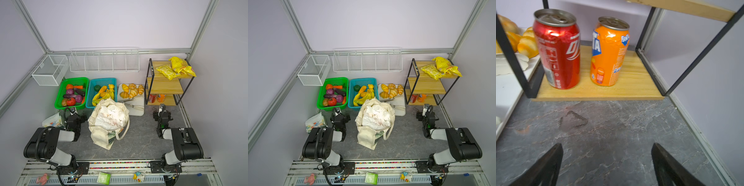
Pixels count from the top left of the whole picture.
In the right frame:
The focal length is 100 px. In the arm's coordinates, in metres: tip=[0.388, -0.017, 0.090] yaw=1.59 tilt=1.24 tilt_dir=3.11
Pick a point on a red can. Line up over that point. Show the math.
Red can: pixel (559, 51)
Spot straight below the gripper: (598, 167)
Error right in the image: about -0.069 m
Error up in the image: about 0.111 m
Image right, in the arm's axes = (cos(yaw), sin(yaw)) = (cos(1.59), sin(1.59)) = (-0.019, 1.000)
Image up, in the arm's axes = (-sin(yaw), cos(yaw)) = (-1.000, -0.019)
Move = error right * image right + error up * image up = -0.069 * (-0.019, 1.000) + 0.111 * (-1.000, -0.019) = (-0.110, -0.071) m
Goal = tip + move = (0.388, -0.017) + (-0.110, -0.071) = (0.278, -0.088) m
Distance to move = sqrt((-0.110)^2 + (-0.071)^2) = 0.131 m
Already lined up (within 0.02 m)? 0.131 >= 0.02, so no
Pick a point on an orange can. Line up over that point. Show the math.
Orange can: pixel (609, 53)
Spot straight below the gripper: (598, 167)
Error right in the image: about 0.005 m
Error up in the image: about 0.132 m
Image right, in the arm's axes = (cos(yaw), sin(yaw)) = (cos(1.59), sin(1.59)) = (-0.019, 1.000)
Image up, in the arm's axes = (-sin(yaw), cos(yaw)) = (-1.000, -0.019)
Move = error right * image right + error up * image up = 0.005 * (-0.019, 1.000) + 0.132 * (-1.000, -0.019) = (-0.132, 0.002) m
Goal = tip + move = (0.388, -0.017) + (-0.132, 0.002) = (0.256, -0.015) m
Distance to move = sqrt((-0.132)^2 + 0.002^2) = 0.132 m
Already lined up (within 0.02 m)? 0.132 >= 0.02, so no
